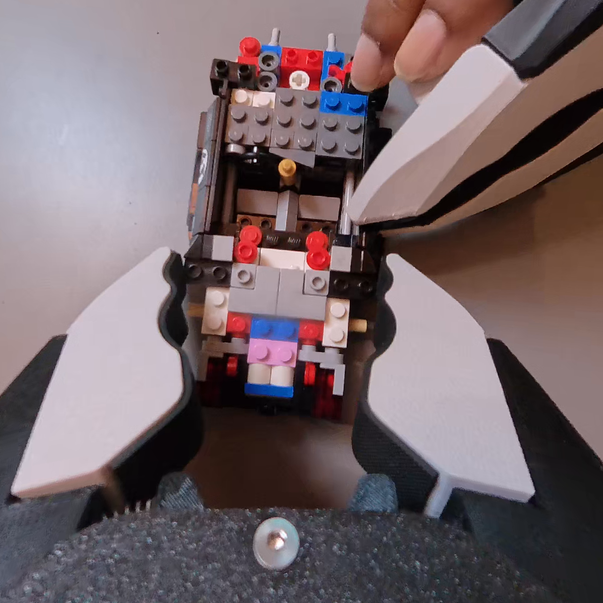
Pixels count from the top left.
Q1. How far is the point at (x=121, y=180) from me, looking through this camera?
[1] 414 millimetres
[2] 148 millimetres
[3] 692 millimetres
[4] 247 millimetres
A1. [2] 148 millimetres

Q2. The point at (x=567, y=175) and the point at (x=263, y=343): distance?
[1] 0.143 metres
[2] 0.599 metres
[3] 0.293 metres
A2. [1] 0.143 metres

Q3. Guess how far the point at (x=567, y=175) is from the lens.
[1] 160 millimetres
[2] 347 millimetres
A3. [1] 160 millimetres

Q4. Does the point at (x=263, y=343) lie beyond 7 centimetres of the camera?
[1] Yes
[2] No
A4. [1] Yes

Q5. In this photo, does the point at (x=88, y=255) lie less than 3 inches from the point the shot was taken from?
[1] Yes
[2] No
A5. [2] No

